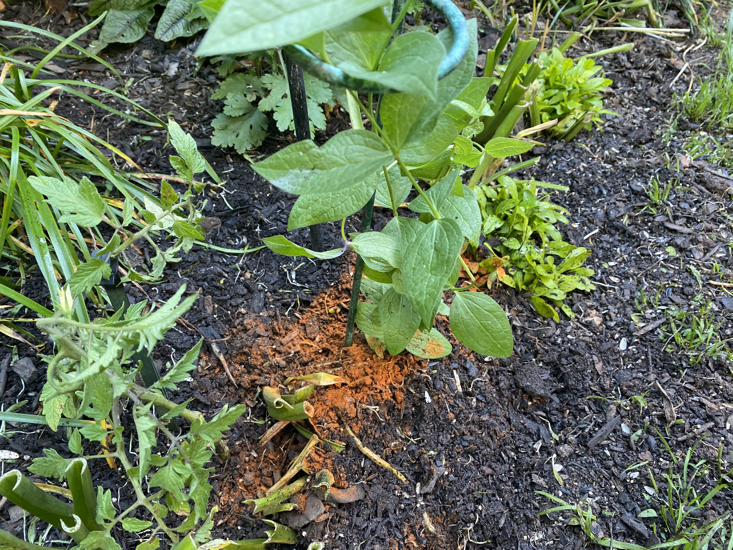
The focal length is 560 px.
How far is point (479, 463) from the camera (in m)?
0.547
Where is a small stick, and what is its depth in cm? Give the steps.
Position in the image: (374, 456)
Edges: (345, 424), (406, 482)
Size in pixels = sqrt((406 - 345)^2 + (482 - 424)^2) = 84 px
Physical size: about 8.0 cm
Depth = focal length * physical size / size in pixels = 560 * 8.0 / 84 = 53.3 cm
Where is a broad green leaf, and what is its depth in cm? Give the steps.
Position in the image: (325, 163)
Edges: (261, 175), (388, 150)
Size in pixels = sqrt((388 - 261)^2 + (175 - 150)^2) = 129 px
Physical size: about 7.7 cm
Depth = focal length * physical size / size in pixels = 560 * 7.7 / 129 = 33.4 cm
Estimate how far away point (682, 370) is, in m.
0.610
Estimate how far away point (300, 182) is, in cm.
33.3
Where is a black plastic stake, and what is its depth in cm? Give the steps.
Position in the image: (301, 129)
Edges: (288, 57), (319, 251)
Size in pixels = sqrt((319 - 288)^2 + (251 - 57)^2) = 196 px
Physical size: about 18.5 cm
Depth = focal length * physical size / size in pixels = 560 * 18.5 / 196 = 52.9 cm
